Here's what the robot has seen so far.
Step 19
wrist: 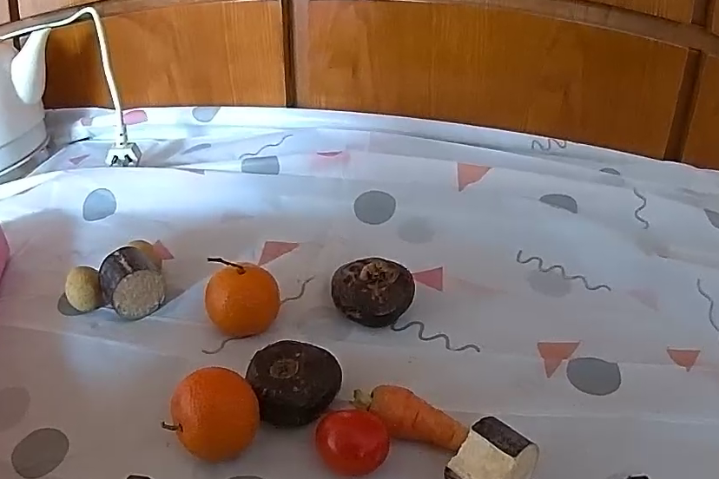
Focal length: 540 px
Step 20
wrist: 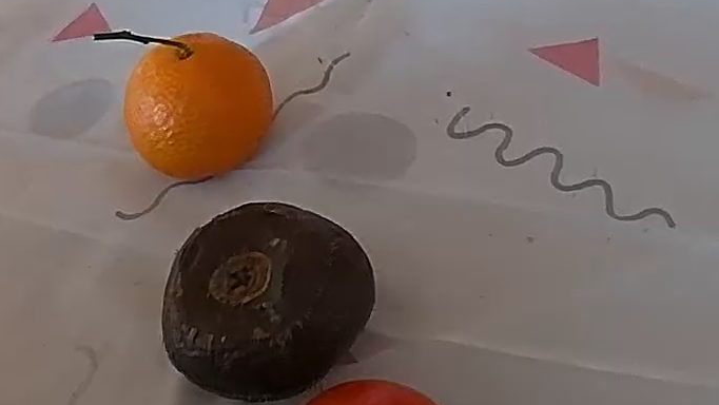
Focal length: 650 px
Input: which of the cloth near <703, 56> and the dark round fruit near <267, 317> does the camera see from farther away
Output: The cloth.
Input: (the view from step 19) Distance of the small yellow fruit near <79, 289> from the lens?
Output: 27.5 centimeters.
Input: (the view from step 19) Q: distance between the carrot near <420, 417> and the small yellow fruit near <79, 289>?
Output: 20.8 centimeters.
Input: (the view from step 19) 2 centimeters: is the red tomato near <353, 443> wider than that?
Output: Yes.
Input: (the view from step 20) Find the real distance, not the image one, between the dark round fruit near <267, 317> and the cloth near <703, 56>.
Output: 17.0 centimeters.
